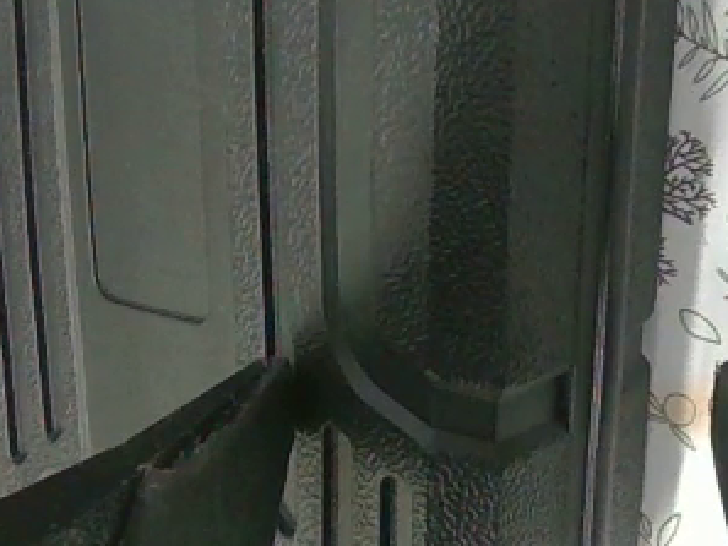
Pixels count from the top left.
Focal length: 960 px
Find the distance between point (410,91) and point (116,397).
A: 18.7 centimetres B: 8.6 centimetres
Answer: B
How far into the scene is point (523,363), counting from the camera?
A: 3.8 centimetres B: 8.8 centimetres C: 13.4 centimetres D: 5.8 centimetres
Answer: C
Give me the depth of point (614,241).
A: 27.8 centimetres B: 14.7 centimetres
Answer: B
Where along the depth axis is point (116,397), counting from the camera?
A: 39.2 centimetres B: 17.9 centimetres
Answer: B
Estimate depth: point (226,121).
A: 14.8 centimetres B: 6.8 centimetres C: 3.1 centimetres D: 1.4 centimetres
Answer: A
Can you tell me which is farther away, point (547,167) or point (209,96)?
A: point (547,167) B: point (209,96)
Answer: B
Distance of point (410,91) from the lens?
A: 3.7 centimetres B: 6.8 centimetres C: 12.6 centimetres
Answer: C
